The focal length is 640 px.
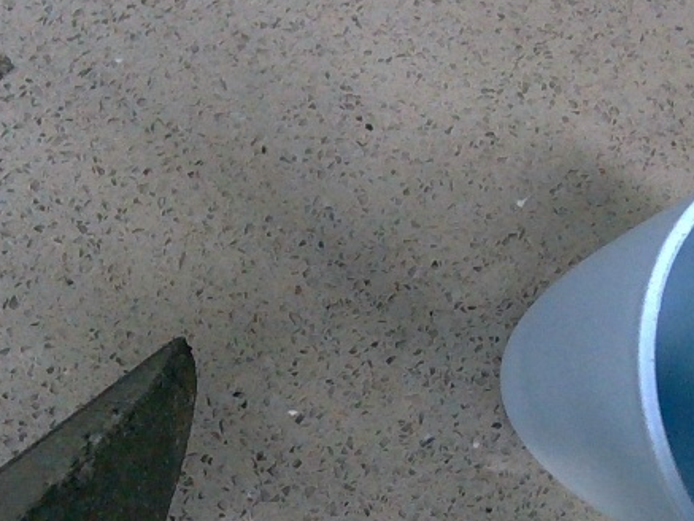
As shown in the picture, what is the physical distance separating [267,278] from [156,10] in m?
0.094

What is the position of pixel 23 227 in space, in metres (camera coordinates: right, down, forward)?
(-0.091, -0.009, 0.185)

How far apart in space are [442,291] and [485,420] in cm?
4.1

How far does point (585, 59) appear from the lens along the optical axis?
0.718 feet

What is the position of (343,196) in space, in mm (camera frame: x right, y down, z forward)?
(-1, -20, 197)

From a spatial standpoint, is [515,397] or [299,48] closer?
[515,397]

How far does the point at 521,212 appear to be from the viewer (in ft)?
0.666

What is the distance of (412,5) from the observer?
0.706 ft

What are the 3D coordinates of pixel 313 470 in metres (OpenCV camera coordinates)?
(-0.009, 0.059, 0.180)

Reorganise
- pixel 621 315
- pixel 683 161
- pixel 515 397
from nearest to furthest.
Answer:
pixel 621 315, pixel 515 397, pixel 683 161

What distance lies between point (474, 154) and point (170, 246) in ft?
0.325

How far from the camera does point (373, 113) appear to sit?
204 mm

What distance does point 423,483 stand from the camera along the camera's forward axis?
18.2 centimetres

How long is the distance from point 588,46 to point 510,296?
9.8 centimetres

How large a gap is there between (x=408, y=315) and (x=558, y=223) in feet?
0.195

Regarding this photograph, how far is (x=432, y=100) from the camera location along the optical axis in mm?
208

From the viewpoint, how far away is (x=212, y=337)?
18.4 centimetres

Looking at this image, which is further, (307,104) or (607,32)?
(607,32)

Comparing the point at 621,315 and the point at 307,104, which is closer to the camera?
the point at 621,315

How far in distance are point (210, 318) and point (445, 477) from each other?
0.082 meters

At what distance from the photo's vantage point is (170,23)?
204 mm

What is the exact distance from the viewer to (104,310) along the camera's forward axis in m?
0.183

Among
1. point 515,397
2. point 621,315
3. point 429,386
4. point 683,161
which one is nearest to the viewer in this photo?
point 621,315
